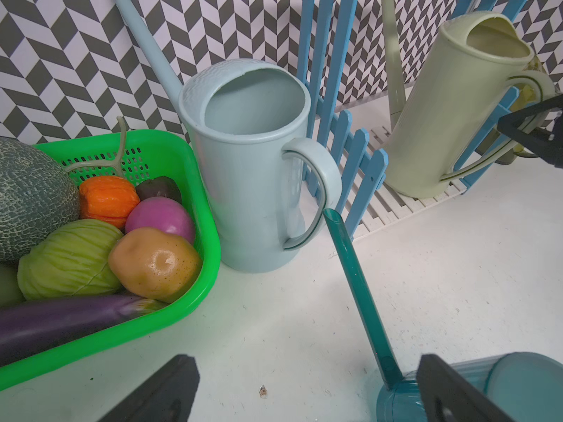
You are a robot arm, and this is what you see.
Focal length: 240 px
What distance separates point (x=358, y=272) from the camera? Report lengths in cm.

19.5 cm

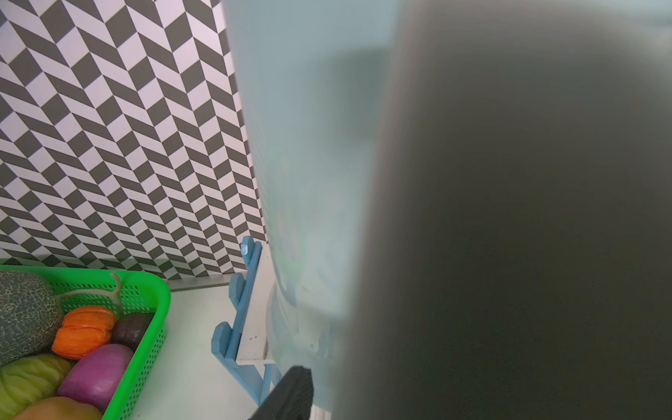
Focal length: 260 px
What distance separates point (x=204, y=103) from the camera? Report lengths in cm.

34.0 cm

